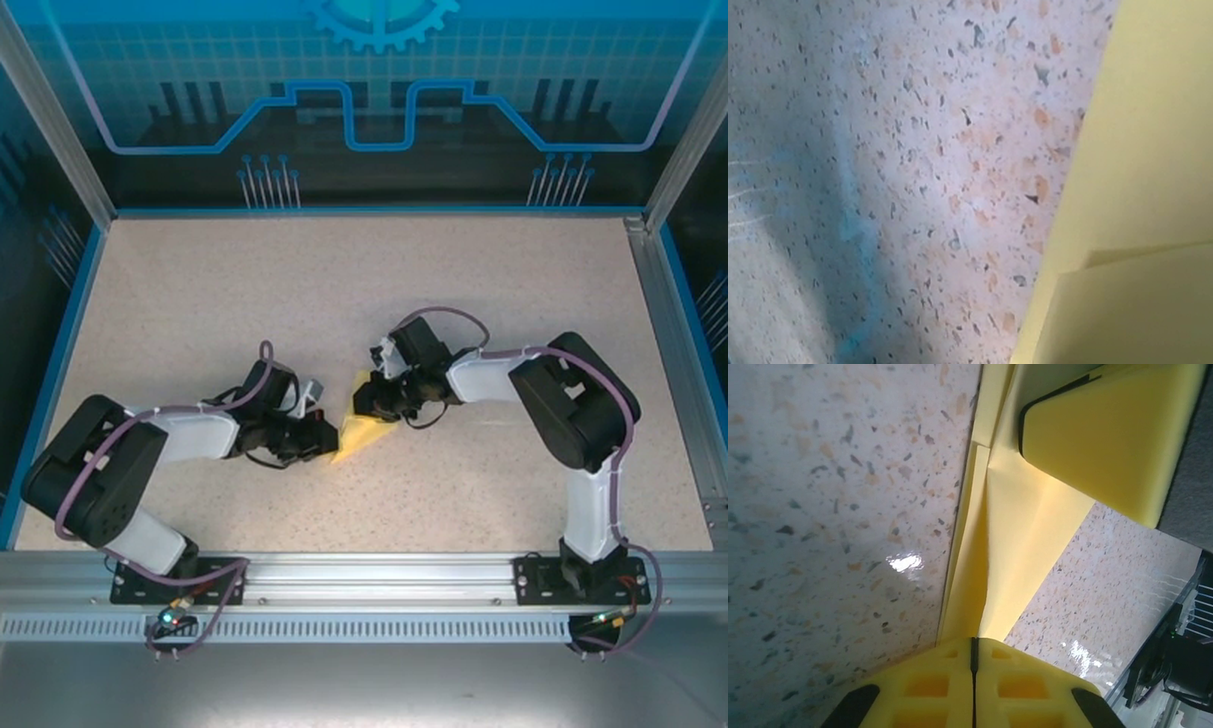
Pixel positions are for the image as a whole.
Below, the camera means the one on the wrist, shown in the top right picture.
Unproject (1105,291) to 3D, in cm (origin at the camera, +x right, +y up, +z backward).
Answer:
(2.0, -1.6, -7.7)

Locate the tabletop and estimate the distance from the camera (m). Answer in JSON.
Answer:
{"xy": [878, 94], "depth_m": 0.130}

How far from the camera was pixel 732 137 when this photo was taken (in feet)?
0.85

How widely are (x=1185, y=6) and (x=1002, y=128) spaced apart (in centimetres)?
4.0

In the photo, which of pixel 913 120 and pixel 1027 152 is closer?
pixel 1027 152

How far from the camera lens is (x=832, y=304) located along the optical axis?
0.19 m

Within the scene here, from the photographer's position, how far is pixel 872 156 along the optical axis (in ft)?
0.46

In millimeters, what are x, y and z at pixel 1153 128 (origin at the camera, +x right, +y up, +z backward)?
(23, 7, -66)

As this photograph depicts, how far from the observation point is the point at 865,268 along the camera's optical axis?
0.523 feet

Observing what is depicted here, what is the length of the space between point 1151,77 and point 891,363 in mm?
125

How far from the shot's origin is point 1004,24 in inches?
3.46

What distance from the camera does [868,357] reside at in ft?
0.57

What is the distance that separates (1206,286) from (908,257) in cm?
8.6

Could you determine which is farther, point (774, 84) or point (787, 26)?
point (774, 84)

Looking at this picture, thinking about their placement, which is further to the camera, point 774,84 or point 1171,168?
point 774,84

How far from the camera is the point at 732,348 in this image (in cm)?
41.5

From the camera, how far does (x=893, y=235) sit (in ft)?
0.46
